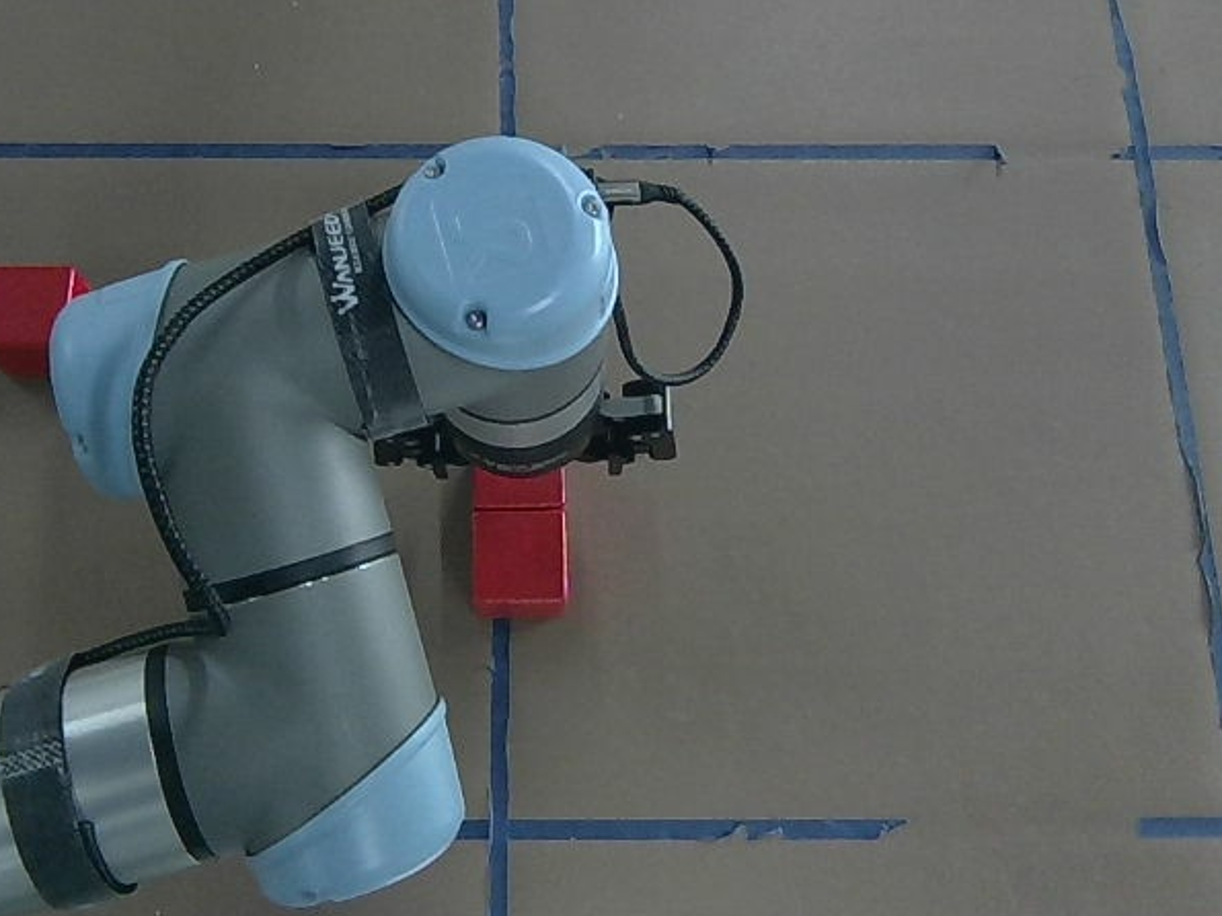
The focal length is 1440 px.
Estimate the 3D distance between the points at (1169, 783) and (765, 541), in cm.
24.5
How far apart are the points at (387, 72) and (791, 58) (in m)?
0.261
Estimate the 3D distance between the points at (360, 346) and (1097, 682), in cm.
51.5
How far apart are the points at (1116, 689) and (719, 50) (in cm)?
44.9
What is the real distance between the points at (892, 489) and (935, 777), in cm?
15.7
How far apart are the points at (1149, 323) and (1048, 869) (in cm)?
32.0
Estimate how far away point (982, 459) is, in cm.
83.0
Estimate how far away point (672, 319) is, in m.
0.861
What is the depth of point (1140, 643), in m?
0.792
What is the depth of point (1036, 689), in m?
0.787
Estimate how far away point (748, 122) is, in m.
0.903
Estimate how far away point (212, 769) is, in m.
0.463
